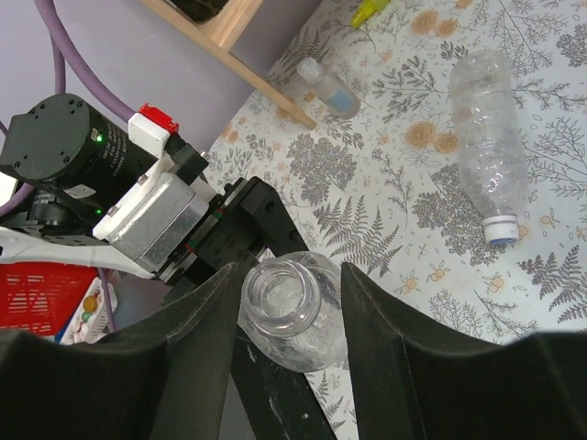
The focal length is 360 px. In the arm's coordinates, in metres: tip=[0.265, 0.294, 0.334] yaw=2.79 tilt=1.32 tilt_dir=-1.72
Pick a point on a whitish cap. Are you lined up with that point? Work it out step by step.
Whitish cap: at (502, 229)
Spot straight below the gripper: (290, 270)
Error right in the picture: about 0.046 m
Error up in the picture: about 0.086 m
Picture right, in the arm's axes = (cos(yaw), sin(yaw)) = (cos(2.79), sin(2.79)) = (-0.939, 0.344)
Picture up, in the arm's axes = (-sin(yaw), cos(yaw)) = (-0.344, -0.939)
Move = error right * picture right + error up * picture up = 0.046 * (-0.939, 0.344) + 0.086 * (-0.344, -0.939) = (-0.073, -0.065) m
New position = tip + move = (0.265, 0.294) + (-0.073, -0.065) = (0.192, 0.229) m
Distance to move = sqrt((-0.073)^2 + (-0.065)^2) = 0.098 m
Lined up (within 0.02 m)? 0.098 >= 0.02, so no
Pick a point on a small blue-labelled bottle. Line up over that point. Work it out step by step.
Small blue-labelled bottle: at (328, 89)
Spot straight below the gripper: (290, 270)
Error right in the picture: about -0.122 m (as if seen from straight overhead; perspective puts the point's pixel right of the landing spot)
Error up in the picture: about 0.327 m
Picture right, in the arm's axes = (cos(yaw), sin(yaw)) = (cos(2.79), sin(2.79)) = (-0.939, 0.344)
Picture up, in the arm's axes = (-sin(yaw), cos(yaw)) = (-0.344, -0.939)
Move = error right * picture right + error up * picture up = -0.122 * (-0.939, 0.344) + 0.327 * (-0.344, -0.939) = (0.002, -0.349) m
New position = tip + move = (0.265, 0.294) + (0.002, -0.349) = (0.267, -0.055) m
Distance to move = sqrt(0.002^2 + (-0.349)^2) = 0.349 m
Lined up before moving (within 0.02 m)? 0.349 >= 0.02, so no
